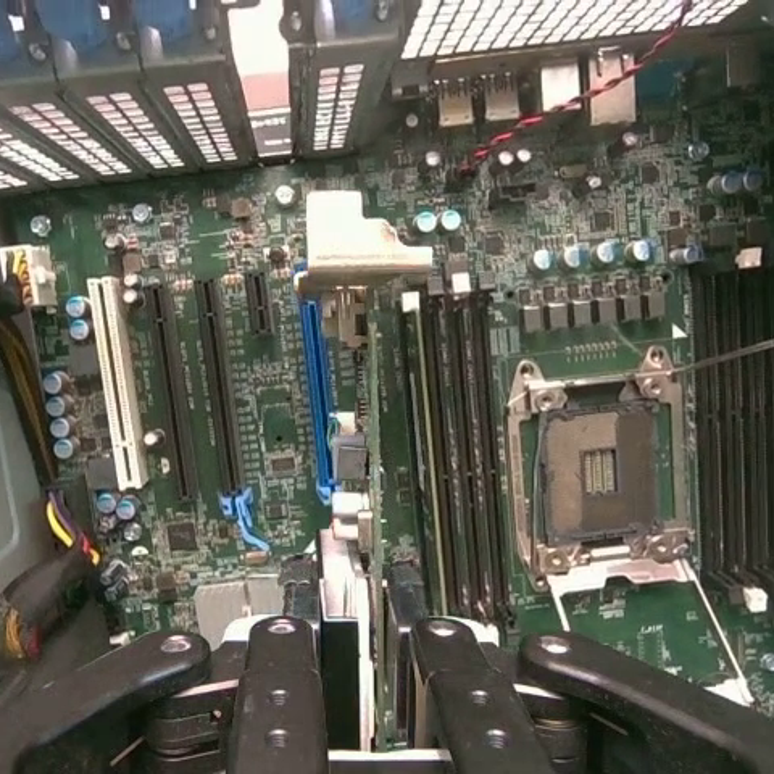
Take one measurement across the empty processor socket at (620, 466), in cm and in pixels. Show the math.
Actual size ~ 7.7 cm
Edge pixels: (510, 474), (685, 462)
Size in the image = sqrt((685 - 510)**2 + (474 - 462)**2) = 175 px
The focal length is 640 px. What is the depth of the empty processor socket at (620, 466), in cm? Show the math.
Distance from the camera = focal length * actual size / size in the image = 640 * 7.7 / 175 = 28.2 cm
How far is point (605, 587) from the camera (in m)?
0.279
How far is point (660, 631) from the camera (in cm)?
28.4
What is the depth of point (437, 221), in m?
0.256
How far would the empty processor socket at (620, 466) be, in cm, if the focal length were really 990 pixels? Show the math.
Distance from the camera = focal length * actual size / size in the image = 990 * 7.7 / 175 = 43.6 cm
